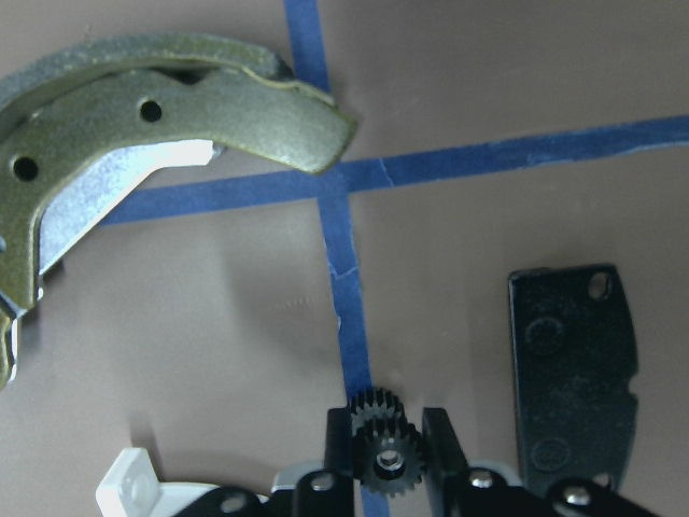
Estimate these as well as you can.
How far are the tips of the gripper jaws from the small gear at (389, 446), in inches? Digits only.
0.4
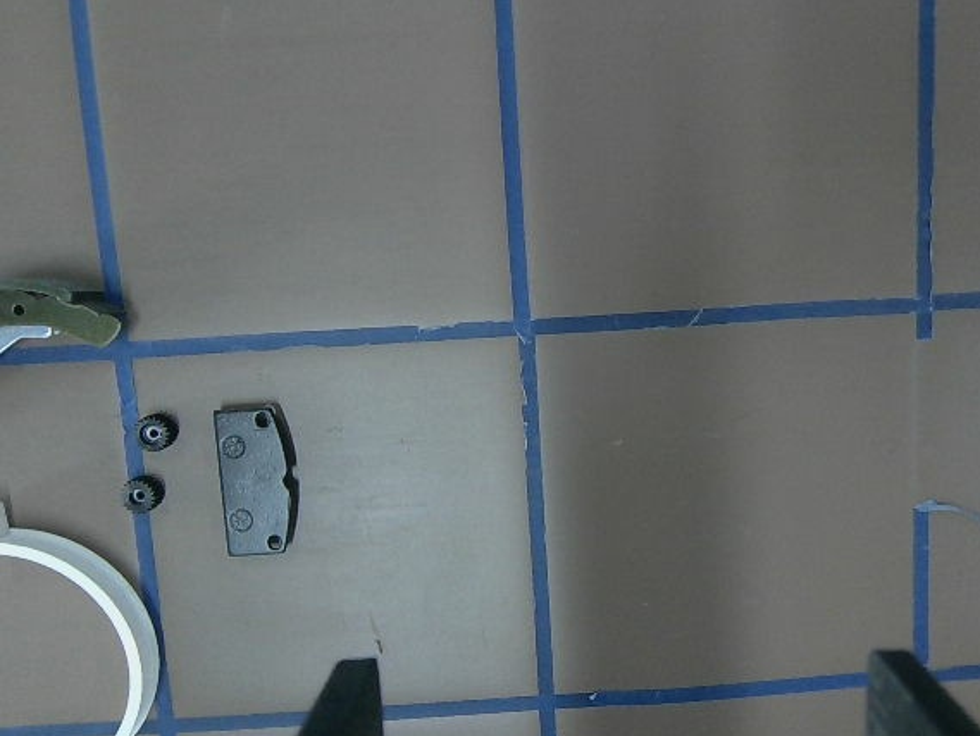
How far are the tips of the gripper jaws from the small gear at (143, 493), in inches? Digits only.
16.3
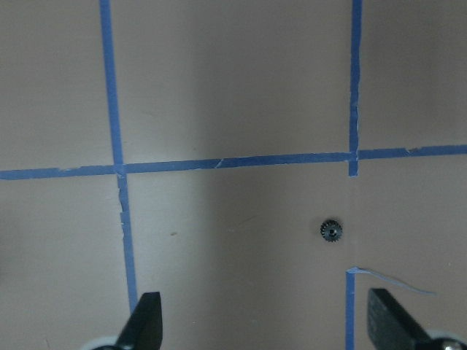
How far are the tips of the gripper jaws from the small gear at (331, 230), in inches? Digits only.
8.6
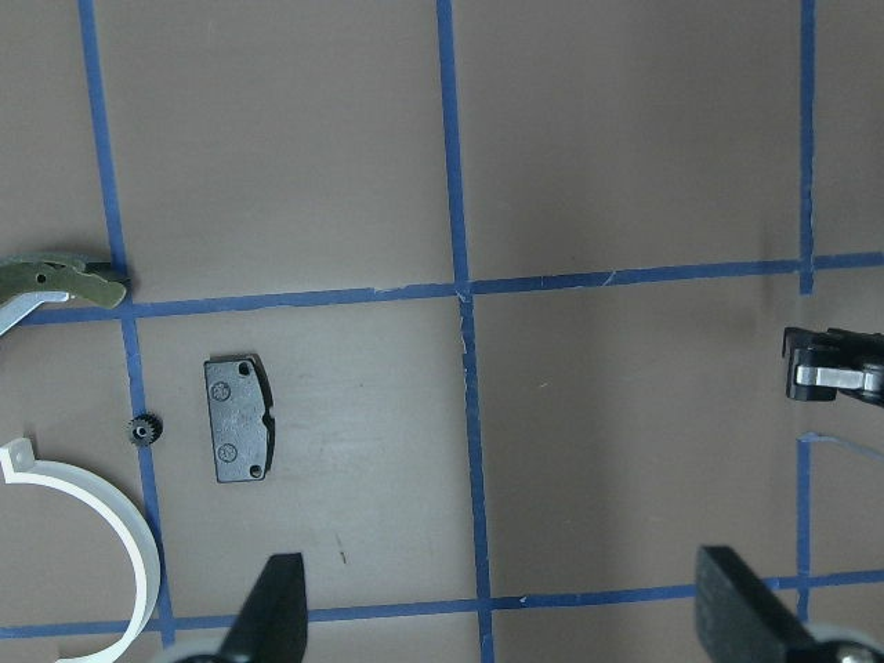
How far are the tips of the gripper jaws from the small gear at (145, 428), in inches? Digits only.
14.7
